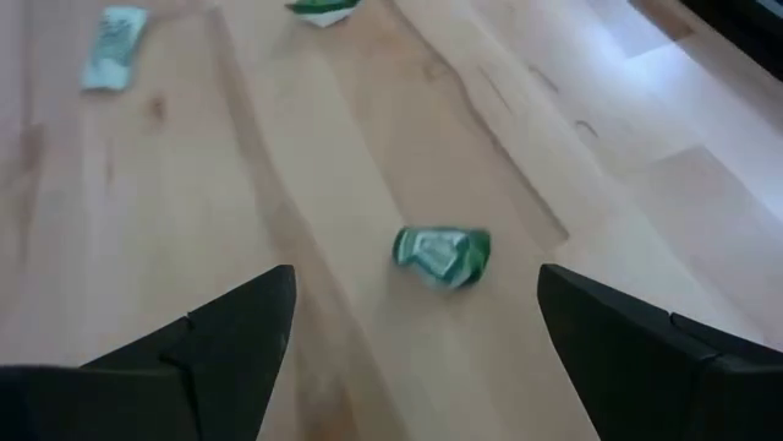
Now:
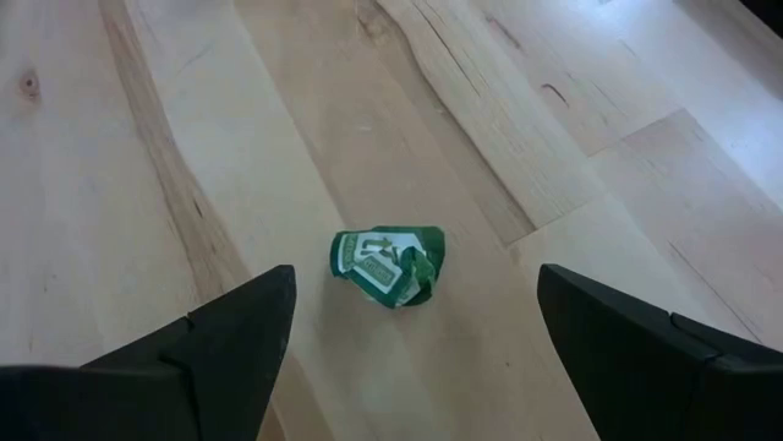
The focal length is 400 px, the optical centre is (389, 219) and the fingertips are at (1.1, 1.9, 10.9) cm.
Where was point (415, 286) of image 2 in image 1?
[467, 271]
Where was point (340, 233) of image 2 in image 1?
[403, 229]
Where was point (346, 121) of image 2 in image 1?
[409, 145]
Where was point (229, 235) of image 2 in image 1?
[310, 231]
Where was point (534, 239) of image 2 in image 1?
[567, 245]
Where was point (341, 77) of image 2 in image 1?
[406, 110]
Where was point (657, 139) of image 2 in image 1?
[678, 168]
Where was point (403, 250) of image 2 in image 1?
[458, 239]
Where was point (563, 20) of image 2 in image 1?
[596, 73]
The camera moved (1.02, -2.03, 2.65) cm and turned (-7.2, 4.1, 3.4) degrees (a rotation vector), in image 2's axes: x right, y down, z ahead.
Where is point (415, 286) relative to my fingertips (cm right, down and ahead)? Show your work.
Match in image 1: (467, 271)
Lens distortion: small
With the camera's turn undone = (467, 271) rotated by (7.2, -4.1, -3.4) degrees = (439, 216)
Parallax in y = 216 − 286 = -70 px
Pixels from centre = 216 − 219 = -3 px
Depth = (focal length × move down − pixels from centre × move ahead) / parallax = (400 × (-2.03) − (-3) × 2.65) / (-70) = (-812 − (-7.95)) / (-70) = -804.05 / (-70) = 11.5 cm
Right of the camera = (x − centre x) × depth / focal length = (415 − 389) × 11.5 / 400 = 0.7 cm
Down from the camera = (y − centre y) × depth / focal length = (286 − 219) × 11.5 / 400 = 1.9 cm
From the fingertips = (right, down, depth) − fingertips = (0.7, 1.9, 11.5) − (1.1, 1.9, 10.9) = (-0.4, 0.0, 0.6) cm
Is that point where the fingertips would close? maybe
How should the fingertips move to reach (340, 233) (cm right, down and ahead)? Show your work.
Match in image 1: (403, 229)
Lens distortion: small
With the camera's turn undone = (403, 229) rotated by (7.2, -4.1, -3.4) degrees = (373, 179)
Parallax in y = 179 − 233 = -54 px
Pixels from centre = 179 − 219 = -40 px
Depth = (focal length × move down − pixels from centre × move ahead) / parallax = (400 × (-2.03) − (-40) × 2.65) / (-54) = (-812 − (-106)) / (-54) = -706 / (-54) = 13.1 cm
Right of the camera = (x − centre x) × depth / focal length = (340 − 389) × 13.1 / 400 = -1.6 cm
Down from the camera = (y − centre y) × depth / focal length = (233 − 219) × 13.1 / 400 = 0.5 cm
From the fingertips = (right, down, depth) − fingertips = (-1.6, 0.5, 13.1) − (1.1, 1.9, 10.9) = (-2.7, -1.4, 2.2) cm
Is that point where the fingertips would close? no
